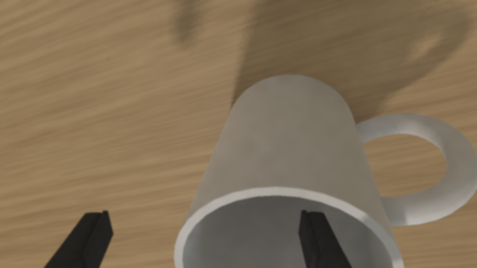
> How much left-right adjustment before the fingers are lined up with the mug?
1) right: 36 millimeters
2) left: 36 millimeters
1)
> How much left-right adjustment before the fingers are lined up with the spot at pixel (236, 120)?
right: 12 millimeters
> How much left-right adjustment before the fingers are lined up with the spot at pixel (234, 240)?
right: 11 millimeters
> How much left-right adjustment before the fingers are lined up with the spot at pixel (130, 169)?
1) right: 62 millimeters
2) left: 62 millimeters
2)
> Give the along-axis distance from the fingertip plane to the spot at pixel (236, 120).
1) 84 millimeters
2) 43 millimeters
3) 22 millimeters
2)
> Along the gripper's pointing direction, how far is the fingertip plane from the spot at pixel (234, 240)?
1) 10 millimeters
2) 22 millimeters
2)
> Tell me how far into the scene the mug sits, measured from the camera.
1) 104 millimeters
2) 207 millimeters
1)
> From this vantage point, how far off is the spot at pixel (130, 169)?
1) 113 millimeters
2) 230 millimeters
2)
